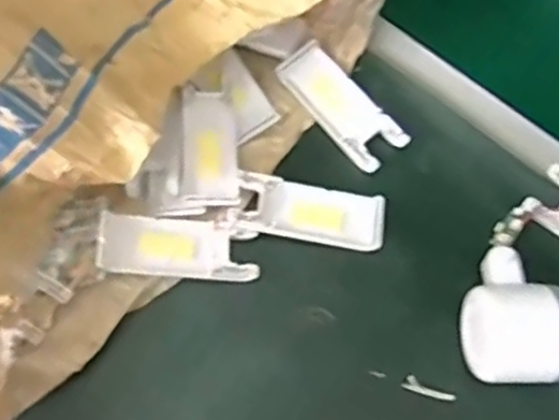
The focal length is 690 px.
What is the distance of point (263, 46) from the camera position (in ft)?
1.717

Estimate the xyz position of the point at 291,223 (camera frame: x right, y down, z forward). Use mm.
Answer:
(8, 9, 470)

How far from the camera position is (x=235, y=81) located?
50.5cm

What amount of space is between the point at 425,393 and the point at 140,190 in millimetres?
233

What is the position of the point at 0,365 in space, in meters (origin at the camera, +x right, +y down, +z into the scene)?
(-0.156, 0.087, 0.383)

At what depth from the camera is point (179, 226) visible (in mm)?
463

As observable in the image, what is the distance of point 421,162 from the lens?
1.645 ft

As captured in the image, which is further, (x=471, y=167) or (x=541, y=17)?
(x=541, y=17)

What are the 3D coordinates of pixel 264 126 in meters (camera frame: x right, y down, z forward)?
(-0.011, -0.061, 0.501)

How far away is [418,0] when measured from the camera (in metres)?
1.101

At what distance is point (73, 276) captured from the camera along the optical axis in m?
0.439

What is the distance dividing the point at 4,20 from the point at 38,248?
0.486ft

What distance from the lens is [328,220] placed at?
47.7 cm

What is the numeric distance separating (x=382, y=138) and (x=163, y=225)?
0.560ft

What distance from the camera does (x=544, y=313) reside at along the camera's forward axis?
422 mm

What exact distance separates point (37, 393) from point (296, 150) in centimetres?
24.0

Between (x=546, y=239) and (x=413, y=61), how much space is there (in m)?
0.163

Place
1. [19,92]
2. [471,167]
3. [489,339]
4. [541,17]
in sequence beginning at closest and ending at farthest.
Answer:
[19,92] < [489,339] < [471,167] < [541,17]

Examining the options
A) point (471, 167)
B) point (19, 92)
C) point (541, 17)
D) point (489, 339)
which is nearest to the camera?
point (19, 92)

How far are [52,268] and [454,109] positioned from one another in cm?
30.9

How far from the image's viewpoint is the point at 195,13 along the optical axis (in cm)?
45.4

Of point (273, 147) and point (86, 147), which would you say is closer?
point (86, 147)

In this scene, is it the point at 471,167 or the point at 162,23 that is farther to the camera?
the point at 471,167
